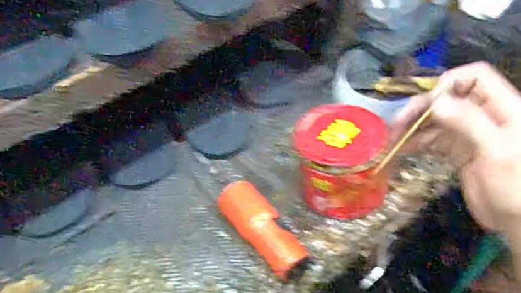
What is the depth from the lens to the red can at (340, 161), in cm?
52.7
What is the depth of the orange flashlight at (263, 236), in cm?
50.5
